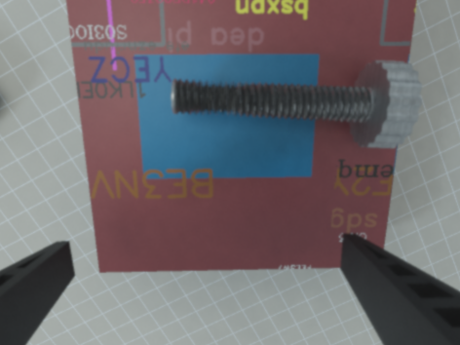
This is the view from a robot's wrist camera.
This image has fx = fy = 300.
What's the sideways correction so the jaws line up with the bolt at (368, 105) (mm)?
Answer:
right by 53
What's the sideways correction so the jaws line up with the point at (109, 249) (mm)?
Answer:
left by 43
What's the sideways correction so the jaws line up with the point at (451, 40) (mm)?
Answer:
right by 109
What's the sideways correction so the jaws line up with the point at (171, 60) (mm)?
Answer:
left by 14
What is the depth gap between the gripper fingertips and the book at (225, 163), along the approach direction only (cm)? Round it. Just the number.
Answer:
3
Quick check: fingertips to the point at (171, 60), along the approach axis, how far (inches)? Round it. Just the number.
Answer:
1
